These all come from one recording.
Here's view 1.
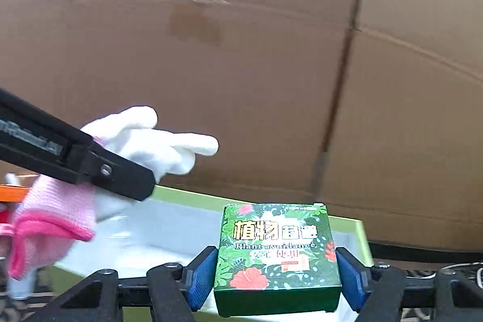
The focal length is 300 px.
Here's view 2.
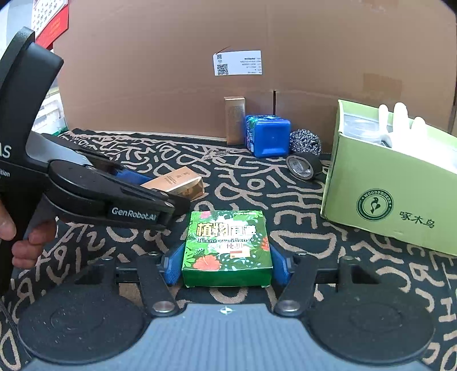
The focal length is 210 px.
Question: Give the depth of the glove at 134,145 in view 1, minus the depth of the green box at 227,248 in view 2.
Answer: 3.0 cm

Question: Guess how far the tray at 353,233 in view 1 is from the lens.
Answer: 32.5 cm

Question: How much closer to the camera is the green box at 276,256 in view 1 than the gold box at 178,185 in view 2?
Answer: 7.6 cm

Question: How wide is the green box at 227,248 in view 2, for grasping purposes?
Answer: 5.3 cm

